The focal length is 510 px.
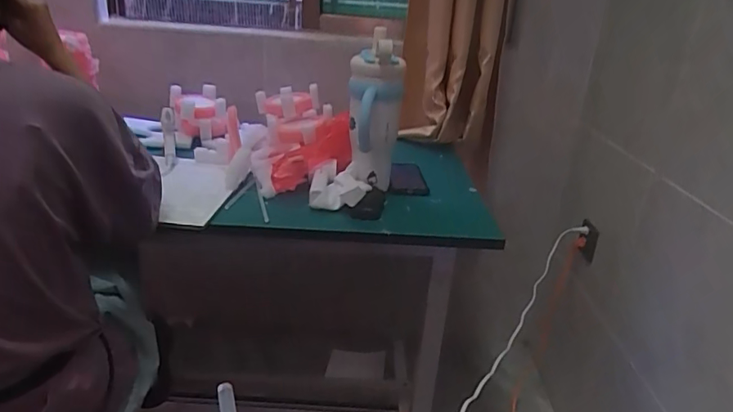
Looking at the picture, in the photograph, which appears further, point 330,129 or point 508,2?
point 508,2

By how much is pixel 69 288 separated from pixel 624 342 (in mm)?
1097

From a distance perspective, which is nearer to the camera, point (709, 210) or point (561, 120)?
point (709, 210)

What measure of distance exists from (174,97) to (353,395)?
908 mm

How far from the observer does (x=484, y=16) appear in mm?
1165

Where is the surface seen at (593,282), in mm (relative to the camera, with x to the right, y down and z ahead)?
(626, 211, 1416)

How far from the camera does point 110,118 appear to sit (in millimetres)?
631

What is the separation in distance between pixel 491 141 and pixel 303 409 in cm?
91.2

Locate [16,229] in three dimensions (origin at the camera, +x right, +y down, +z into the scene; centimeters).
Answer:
(-35.3, 2.4, 51.8)

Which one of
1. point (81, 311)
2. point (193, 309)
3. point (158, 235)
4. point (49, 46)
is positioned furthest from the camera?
point (193, 309)

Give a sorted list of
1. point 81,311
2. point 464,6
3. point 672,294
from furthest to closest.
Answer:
point 464,6 > point 672,294 > point 81,311

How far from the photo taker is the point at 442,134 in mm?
1297

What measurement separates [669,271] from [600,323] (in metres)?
0.469

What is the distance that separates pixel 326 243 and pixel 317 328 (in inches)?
40.85

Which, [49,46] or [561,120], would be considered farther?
[561,120]

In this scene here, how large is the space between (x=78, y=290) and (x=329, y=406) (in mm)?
975

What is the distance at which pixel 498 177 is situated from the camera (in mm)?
1516

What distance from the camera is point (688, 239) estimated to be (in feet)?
3.174

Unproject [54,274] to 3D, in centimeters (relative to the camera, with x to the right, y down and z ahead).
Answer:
(-34.5, 7.5, 56.7)

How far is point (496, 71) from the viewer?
1.284m

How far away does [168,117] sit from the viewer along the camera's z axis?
1064 mm

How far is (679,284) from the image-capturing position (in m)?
0.988

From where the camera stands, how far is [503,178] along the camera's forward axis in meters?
1.523
